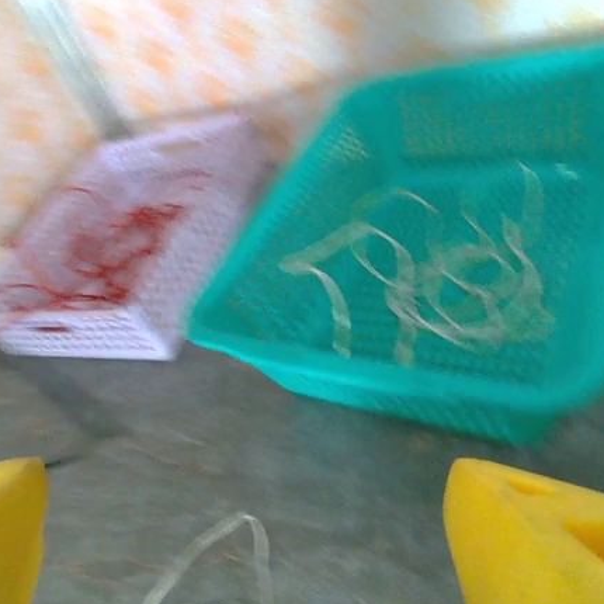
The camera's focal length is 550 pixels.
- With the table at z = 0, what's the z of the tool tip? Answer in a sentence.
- The tool tip's height over the table is 26.3 cm.
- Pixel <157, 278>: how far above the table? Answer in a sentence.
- Measured up from the table, pixel <157, 278> is at 7.1 cm.
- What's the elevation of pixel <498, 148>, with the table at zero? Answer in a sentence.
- Pixel <498, 148> is 2.2 cm above the table.
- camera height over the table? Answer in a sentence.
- The camera is 34.3 cm above the table.
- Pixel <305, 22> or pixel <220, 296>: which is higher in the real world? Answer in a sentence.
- The one that's higher is pixel <305, 22>.
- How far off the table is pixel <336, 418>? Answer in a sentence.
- Relative to the table, the height of pixel <336, 418> is 0.0 cm.
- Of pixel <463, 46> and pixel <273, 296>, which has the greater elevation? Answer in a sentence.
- Of pixel <463, 46> and pixel <273, 296>, pixel <463, 46> is higher.
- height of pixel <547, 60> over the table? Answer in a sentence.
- Relative to the table, the height of pixel <547, 60> is 9.9 cm.
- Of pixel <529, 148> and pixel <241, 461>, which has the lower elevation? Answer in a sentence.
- Of pixel <529, 148> and pixel <241, 461>, pixel <241, 461> is lower.
